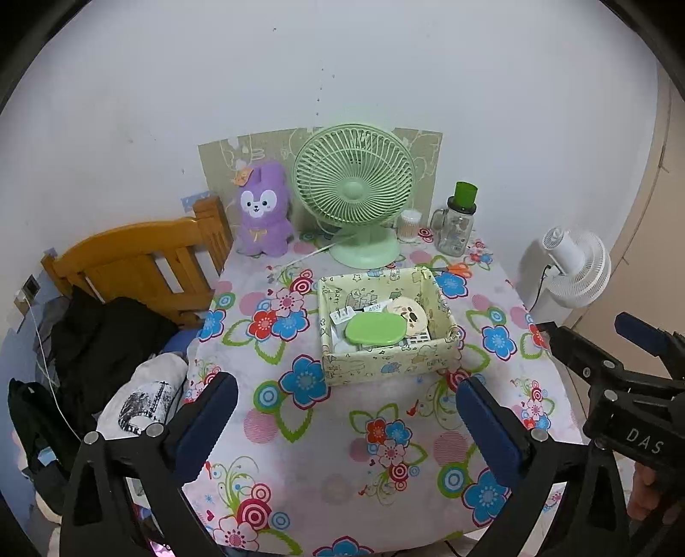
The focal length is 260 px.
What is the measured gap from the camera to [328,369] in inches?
13.97

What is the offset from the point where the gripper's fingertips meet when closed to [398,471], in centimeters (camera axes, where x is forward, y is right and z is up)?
(17.7, 7.6, -20.9)

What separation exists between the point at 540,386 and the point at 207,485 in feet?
1.95

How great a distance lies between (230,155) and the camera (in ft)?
1.71

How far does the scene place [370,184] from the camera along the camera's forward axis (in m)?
0.40

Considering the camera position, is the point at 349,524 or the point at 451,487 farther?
the point at 451,487

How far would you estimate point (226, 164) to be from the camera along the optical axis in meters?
0.54

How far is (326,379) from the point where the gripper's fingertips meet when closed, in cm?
26.6

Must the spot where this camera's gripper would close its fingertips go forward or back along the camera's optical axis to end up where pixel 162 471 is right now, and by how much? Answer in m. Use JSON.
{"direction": "back", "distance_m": 0.083}

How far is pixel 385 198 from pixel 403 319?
0.676 feet

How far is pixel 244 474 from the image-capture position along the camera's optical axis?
299 millimetres

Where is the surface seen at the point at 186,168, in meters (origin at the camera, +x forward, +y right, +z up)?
(0.519, -0.403, 0.332)

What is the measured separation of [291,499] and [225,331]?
33.0 centimetres

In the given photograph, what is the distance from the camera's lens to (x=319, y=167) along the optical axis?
0.39 m

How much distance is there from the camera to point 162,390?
19.84 inches

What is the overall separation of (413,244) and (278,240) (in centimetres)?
34.1

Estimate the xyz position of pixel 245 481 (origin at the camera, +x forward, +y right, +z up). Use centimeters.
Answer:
(29.2, -14.4, -26.3)

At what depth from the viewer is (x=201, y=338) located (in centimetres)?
46.3

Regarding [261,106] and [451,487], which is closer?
[451,487]

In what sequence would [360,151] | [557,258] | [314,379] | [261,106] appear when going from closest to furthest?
[360,151]
[314,379]
[261,106]
[557,258]

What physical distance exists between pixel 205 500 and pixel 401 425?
0.32 metres

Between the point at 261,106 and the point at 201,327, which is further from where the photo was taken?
the point at 201,327

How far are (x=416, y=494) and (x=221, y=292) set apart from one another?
1.785ft

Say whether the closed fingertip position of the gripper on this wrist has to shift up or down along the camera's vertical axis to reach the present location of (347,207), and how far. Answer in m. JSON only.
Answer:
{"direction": "up", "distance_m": 0.196}

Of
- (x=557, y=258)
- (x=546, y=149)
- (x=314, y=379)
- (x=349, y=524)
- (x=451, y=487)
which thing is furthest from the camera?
(x=557, y=258)

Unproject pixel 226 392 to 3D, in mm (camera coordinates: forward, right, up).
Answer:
(95, -49, -38)

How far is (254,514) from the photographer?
258mm
